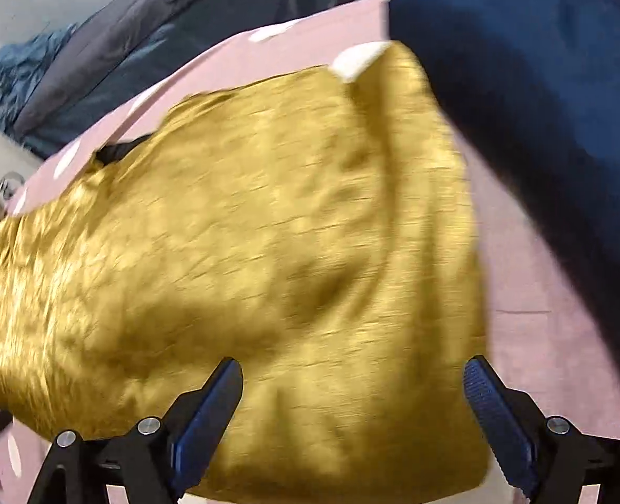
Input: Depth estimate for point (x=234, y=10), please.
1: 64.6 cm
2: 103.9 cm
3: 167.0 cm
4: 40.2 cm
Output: 1
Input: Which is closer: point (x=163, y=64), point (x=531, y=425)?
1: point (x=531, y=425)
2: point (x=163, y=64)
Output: 1
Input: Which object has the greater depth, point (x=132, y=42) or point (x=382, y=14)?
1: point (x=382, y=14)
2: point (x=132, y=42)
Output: 2
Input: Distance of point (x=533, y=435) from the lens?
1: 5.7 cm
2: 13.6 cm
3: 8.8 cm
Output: 1
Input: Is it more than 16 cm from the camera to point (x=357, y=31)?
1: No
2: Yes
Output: 2
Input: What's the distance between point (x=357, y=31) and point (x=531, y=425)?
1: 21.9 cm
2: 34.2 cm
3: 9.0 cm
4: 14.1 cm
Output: 2
